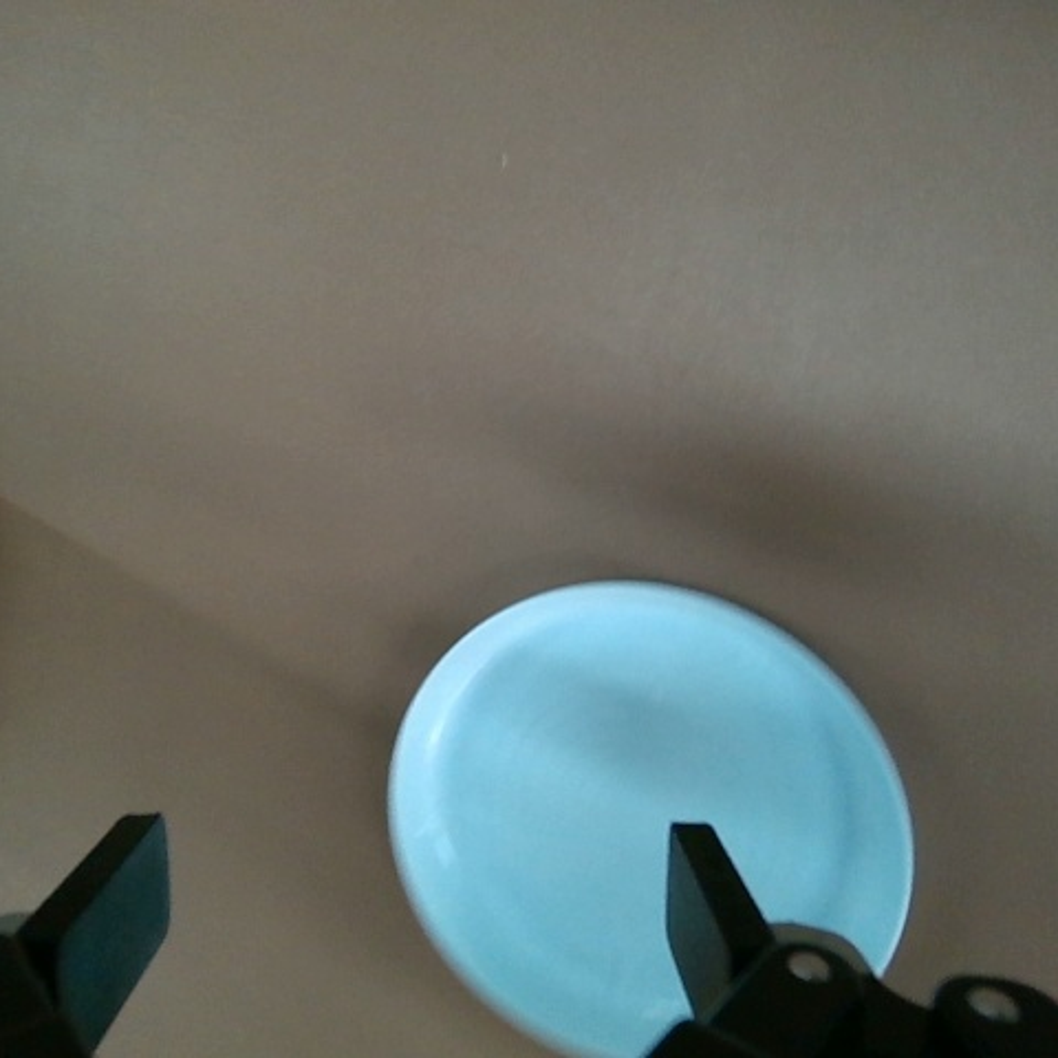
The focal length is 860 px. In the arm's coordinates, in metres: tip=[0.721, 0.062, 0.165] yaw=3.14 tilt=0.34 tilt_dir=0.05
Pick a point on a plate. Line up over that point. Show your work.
Plate: pixel (605, 715)
Going straight down, the gripper lands at: (590, 640)
Offset right in the picture ≈ 0.004 m
Offset up in the picture ≈ -0.029 m
Picture right, in the arm's axes = (cos(yaw), sin(yaw)) = (cos(3.14), sin(3.14)) = (-1.000, 0.002)
Picture up, in the arm's axes = (-sin(yaw), cos(yaw)) = (-0.002, -1.000)
Move = offset right × picture right + offset up × picture up = 0.004 × (-1.000, 0.002) + (-0.029) × (-0.002, -1.000) = (-0.004, 0.029) m
Goal = tip + move = (0.721, 0.062) + (-0.004, 0.029) = (0.717, 0.091) m
Length of the move = √((-0.004)² + 0.029²) = 0.029 m
Lined up already (within 0.02 m)? 0.029 ≥ 0.02, so no
